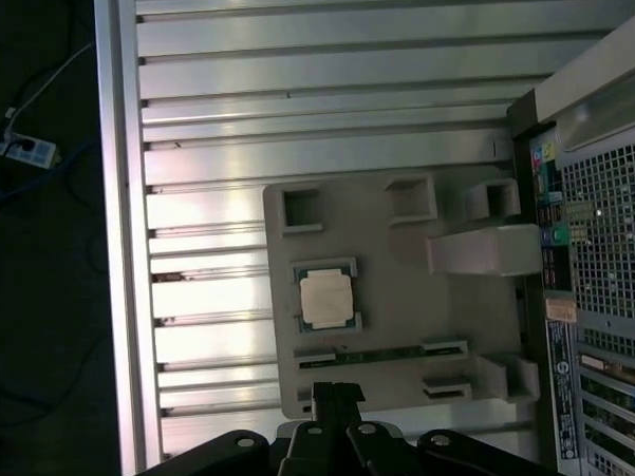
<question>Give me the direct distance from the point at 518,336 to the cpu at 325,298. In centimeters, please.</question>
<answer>Approx. 17.8 cm</answer>
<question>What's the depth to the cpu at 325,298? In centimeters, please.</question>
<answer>Approx. 35.3 cm</answer>
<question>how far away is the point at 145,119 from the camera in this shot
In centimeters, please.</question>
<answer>Approx. 37.5 cm</answer>
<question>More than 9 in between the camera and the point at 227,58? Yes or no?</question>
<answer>Yes</answer>
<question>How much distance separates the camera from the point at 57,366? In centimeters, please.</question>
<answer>Approx. 113.8 cm</answer>
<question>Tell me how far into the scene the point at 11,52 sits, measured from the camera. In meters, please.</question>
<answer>Approx. 1.182 m</answer>
